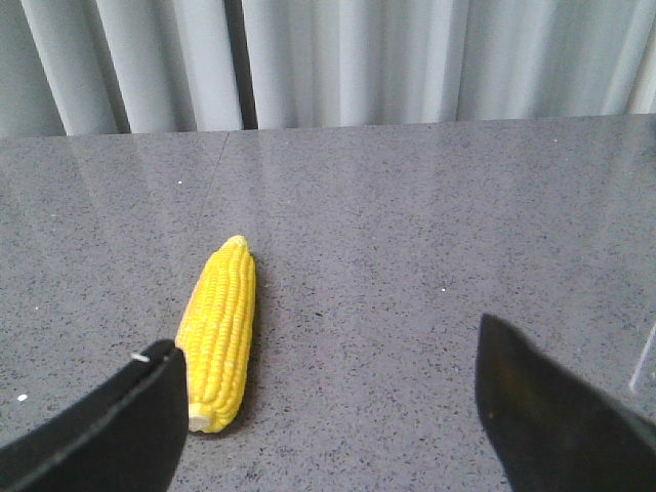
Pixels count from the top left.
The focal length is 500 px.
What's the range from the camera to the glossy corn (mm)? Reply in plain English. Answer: The z-distance from the camera to the glossy corn is 328 mm.
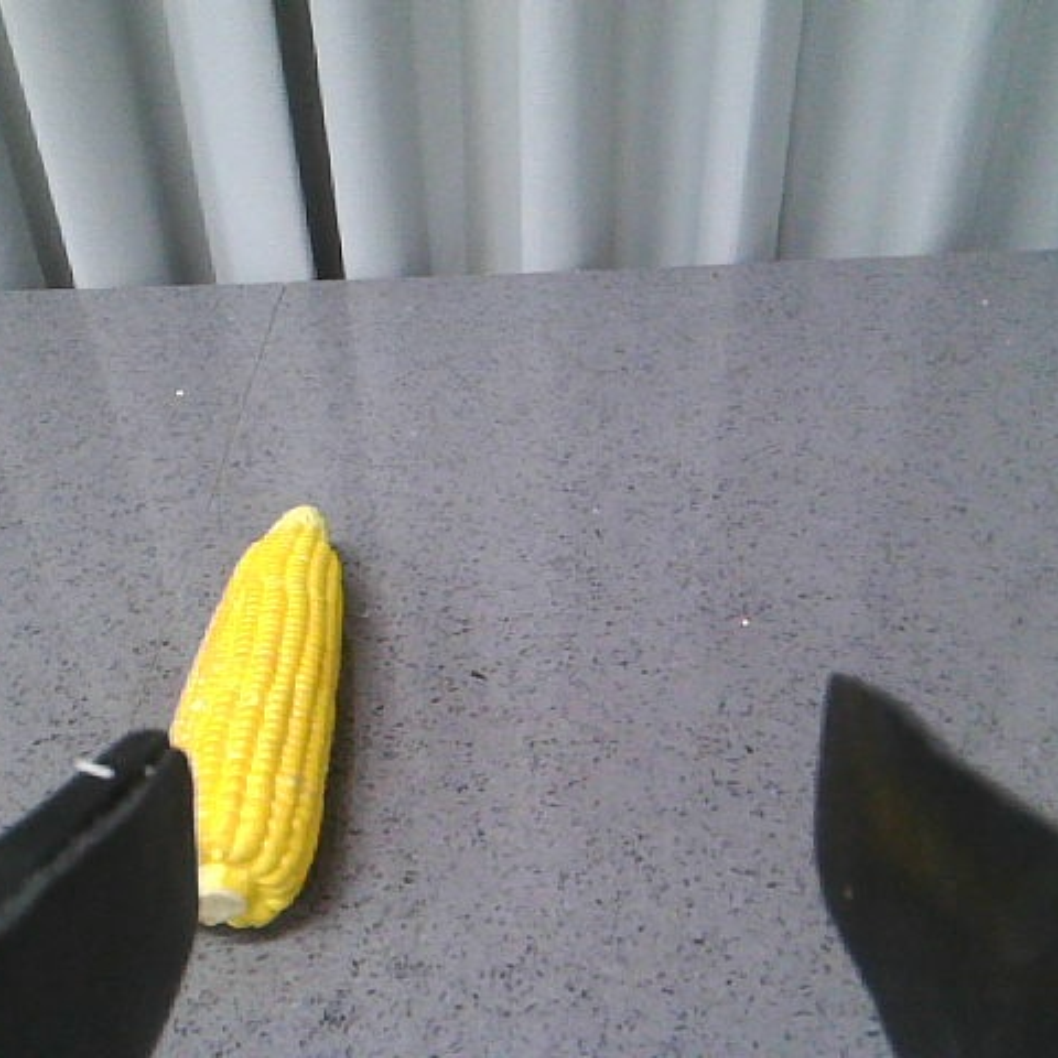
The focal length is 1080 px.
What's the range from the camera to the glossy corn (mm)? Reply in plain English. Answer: The z-distance from the camera to the glossy corn is 328 mm.
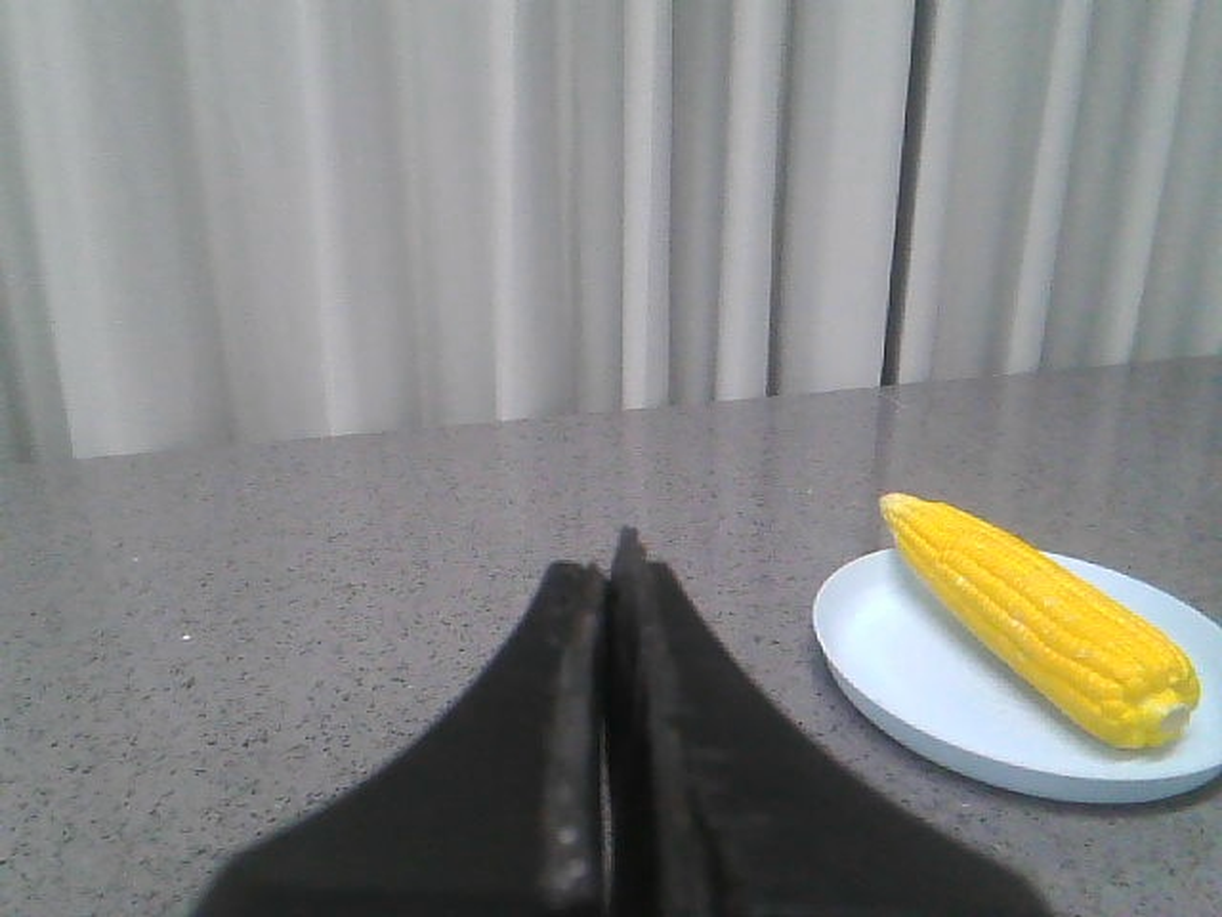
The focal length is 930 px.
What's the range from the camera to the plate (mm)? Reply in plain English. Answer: The z-distance from the camera to the plate is 433 mm.
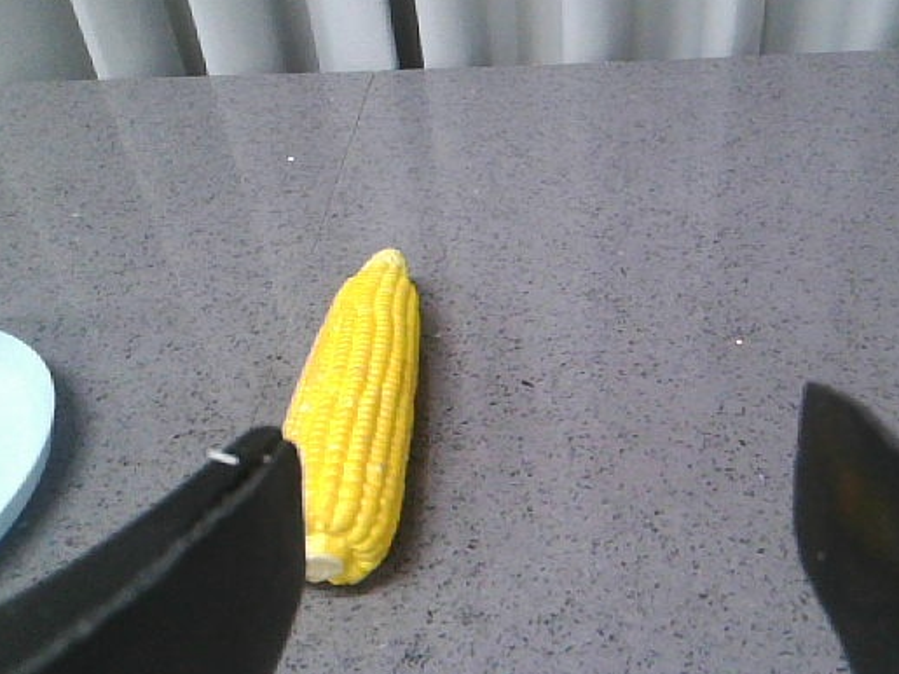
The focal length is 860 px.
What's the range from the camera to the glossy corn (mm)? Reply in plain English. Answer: The z-distance from the camera to the glossy corn is 329 mm.
